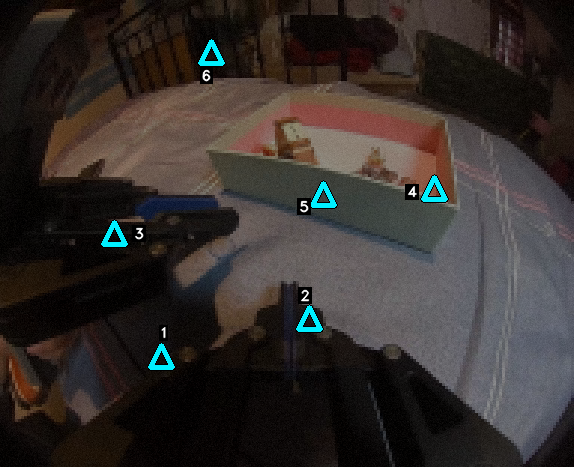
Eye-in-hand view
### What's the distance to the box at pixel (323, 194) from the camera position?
Somewhere near 15.0 centimeters.

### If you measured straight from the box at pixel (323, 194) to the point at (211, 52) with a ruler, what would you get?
Roughly 161.1 centimeters.

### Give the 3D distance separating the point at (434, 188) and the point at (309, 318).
Around 17.1 centimeters, point to point.

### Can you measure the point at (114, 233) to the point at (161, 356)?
Straight line: 9.0 centimeters.

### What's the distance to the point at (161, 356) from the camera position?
10.8 centimeters, roughly.

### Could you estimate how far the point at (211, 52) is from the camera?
Around 107.9 centimeters.

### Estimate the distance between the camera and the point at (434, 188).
It's 17.2 centimeters away.

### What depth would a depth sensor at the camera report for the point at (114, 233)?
Roughly 6.7 centimeters from the viewpoint.

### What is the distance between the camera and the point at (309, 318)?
The depth is 9.4 centimeters.

